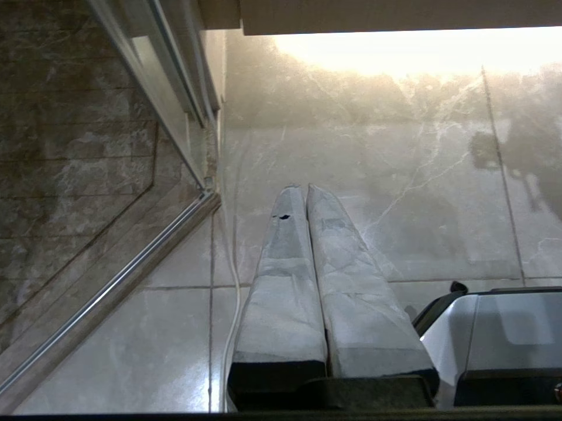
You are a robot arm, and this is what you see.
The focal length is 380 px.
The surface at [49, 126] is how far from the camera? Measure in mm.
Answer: Roughly 693 mm.
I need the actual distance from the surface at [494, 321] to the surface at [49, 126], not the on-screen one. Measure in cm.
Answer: They're about 77.1 cm apart.
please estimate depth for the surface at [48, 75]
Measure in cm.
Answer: Roughly 72.3 cm from the viewpoint.
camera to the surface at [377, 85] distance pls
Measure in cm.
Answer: I'd say 74.7 cm.
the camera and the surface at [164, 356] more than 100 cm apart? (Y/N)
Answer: N
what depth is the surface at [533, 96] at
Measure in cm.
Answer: Roughly 74.8 cm from the viewpoint.
